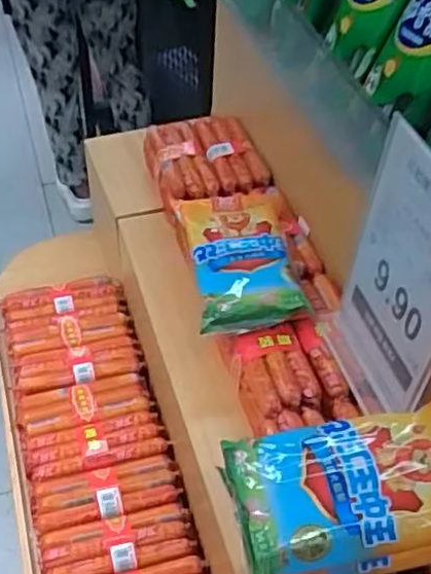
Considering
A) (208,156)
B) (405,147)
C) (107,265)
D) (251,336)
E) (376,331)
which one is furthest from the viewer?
(107,265)

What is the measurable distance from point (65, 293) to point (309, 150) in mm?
403

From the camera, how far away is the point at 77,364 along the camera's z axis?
88.7cm

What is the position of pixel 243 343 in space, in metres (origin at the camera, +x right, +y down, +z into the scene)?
(0.028, 0.058, 0.692)

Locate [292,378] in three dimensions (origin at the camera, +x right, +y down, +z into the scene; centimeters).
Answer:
(7.5, 8.9, 65.9)

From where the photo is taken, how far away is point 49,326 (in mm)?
952

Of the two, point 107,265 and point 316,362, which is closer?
point 316,362

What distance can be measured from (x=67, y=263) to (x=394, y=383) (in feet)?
2.592

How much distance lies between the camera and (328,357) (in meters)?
0.680

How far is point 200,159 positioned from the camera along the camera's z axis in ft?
3.113

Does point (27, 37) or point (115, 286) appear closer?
point (115, 286)

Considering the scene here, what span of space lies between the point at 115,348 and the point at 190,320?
16.8 centimetres

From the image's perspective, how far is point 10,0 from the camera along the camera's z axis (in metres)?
2.152

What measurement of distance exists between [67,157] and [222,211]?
1.779 meters

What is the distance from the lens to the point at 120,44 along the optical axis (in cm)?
239.9

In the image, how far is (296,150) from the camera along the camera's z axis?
3.348 feet

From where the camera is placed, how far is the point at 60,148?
2.431m

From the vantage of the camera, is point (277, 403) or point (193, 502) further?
point (193, 502)

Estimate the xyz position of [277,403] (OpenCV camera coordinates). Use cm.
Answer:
(5.8, 11.1, 63.7)

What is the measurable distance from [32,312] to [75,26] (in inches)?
60.03

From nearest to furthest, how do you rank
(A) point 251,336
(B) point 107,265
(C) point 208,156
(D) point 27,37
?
1. (A) point 251,336
2. (C) point 208,156
3. (B) point 107,265
4. (D) point 27,37

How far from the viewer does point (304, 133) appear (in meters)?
0.997

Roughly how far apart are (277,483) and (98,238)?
82.1 centimetres
